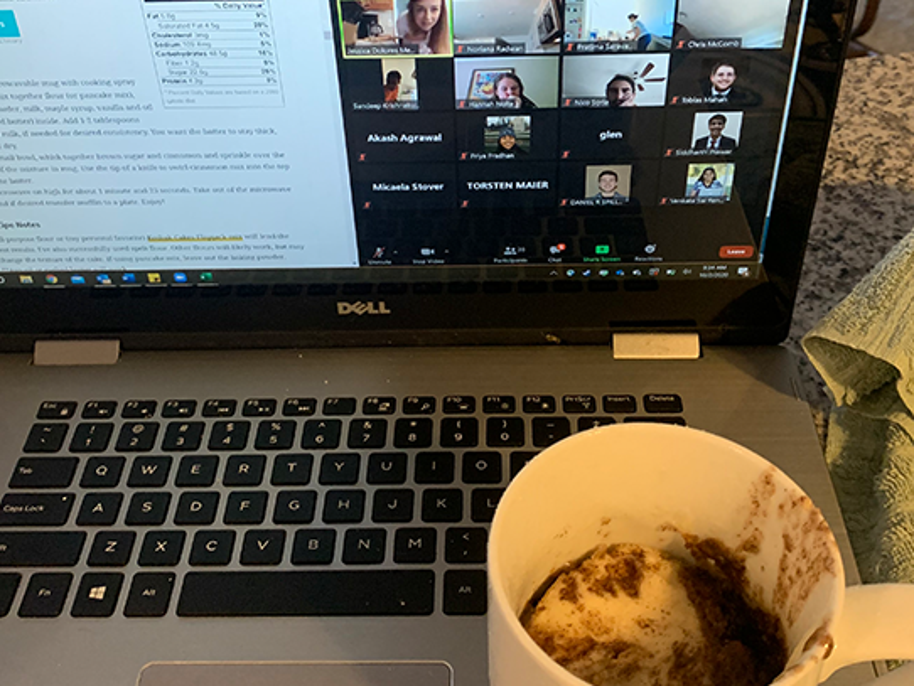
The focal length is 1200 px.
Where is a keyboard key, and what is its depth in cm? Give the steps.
Pixel: (309, 594)
Endpoints: (181, 594), (434, 594)
Size in the image = 434 - 181 = 253 px
Actual size ≈ 9.5 cm
Depth = focal length · actual size / size in the image = 1200 · 9.5 / 253 = 45.1 cm
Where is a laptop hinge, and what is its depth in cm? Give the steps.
Pixel: (76, 353)
Endpoints: (32, 356), (120, 351)
Size in the image = √((120 - 32)² + (356 - 351)²) = 88 px
Actual size ≈ 4.0 cm
Depth = focal length · actual size / size in the image = 1200 · 4.0 / 88 = 54.5 cm
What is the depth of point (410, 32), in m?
0.462
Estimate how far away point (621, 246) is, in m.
0.510
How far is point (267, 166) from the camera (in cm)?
49.5
